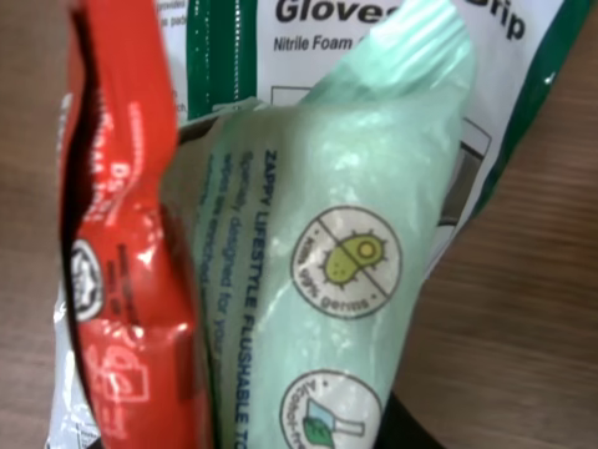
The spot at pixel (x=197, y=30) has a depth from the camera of 11 cm.
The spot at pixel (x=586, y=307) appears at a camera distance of 13 cm.
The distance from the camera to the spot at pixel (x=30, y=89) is 13 cm.
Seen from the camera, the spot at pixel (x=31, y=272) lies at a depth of 14 cm.
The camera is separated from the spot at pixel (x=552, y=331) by 14 cm.
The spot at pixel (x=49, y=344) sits 15 cm from the camera.
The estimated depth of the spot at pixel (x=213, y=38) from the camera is 11 cm.
